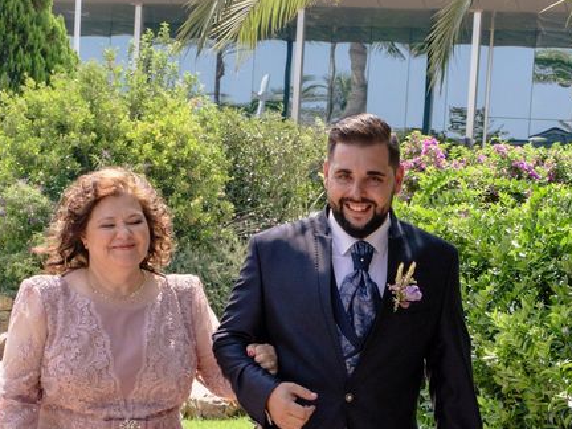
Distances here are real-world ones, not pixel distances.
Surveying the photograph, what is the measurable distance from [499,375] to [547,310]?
0.73 metres

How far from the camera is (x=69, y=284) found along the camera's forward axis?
3976mm

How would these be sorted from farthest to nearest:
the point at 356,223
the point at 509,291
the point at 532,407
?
1. the point at 509,291
2. the point at 532,407
3. the point at 356,223

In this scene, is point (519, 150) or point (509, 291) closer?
point (509, 291)

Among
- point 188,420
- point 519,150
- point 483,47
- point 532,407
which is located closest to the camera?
point 532,407

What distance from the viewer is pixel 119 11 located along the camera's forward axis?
117 feet

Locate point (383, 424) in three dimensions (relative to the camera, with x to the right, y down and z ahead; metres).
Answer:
(0.24, 0.53, 3.26)

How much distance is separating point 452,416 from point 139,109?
478 inches

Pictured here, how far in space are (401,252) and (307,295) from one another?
295 mm

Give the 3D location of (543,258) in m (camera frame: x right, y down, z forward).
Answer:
(1.00, 0.17, 4.99)

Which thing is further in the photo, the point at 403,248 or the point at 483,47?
the point at 483,47

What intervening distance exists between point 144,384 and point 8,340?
423 millimetres

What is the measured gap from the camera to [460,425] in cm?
337

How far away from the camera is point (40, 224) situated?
46.8ft

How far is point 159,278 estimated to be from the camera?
4072mm

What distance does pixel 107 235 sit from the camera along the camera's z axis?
12.8 ft

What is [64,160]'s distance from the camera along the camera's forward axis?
1456 centimetres

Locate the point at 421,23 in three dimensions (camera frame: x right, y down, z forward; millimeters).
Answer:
(3435, -4842, 32515)

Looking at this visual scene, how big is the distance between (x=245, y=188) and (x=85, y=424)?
13192 mm

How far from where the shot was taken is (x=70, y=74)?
58.6ft

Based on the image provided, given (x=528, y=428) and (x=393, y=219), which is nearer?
(x=393, y=219)

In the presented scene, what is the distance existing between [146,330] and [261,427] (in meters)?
0.75

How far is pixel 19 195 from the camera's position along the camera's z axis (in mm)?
14110
